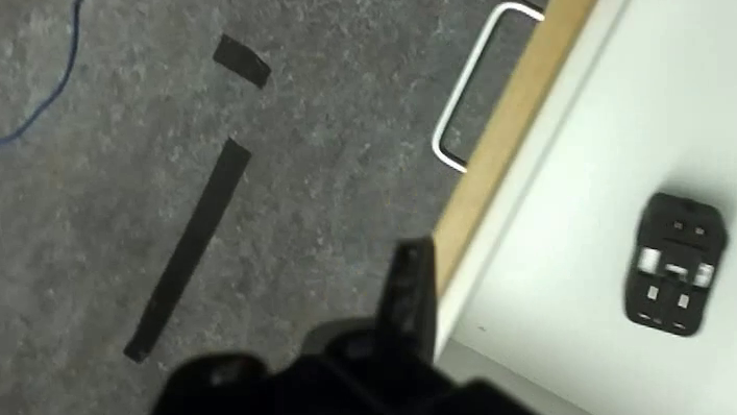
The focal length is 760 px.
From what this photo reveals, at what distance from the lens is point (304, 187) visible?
54.39 inches

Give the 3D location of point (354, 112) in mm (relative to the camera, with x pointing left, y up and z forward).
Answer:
(21, 163, 1314)

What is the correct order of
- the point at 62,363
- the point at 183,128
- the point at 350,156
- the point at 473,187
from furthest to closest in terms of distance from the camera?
1. the point at 62,363
2. the point at 183,128
3. the point at 350,156
4. the point at 473,187

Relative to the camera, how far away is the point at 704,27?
43.4cm

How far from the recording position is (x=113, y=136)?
148.1 cm

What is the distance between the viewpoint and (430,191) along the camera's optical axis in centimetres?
130.5

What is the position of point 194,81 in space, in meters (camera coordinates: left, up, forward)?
(0.300, 0.222, 1.397)

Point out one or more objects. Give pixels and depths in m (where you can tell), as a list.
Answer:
- black travel-adapter block (676, 265): 0.443 m
- metal handle (462, 86)

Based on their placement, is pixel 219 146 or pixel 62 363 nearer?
pixel 219 146

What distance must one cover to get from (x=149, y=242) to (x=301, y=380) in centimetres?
145.4

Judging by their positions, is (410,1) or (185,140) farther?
(185,140)

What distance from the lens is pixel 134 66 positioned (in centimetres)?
142.6

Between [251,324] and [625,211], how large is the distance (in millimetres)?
1106

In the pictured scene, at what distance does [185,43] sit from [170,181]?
25.7 centimetres

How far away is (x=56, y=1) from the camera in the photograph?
4.721 ft

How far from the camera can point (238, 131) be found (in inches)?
54.94

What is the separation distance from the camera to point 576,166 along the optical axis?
1.579ft

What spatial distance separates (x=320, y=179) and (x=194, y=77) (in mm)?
285
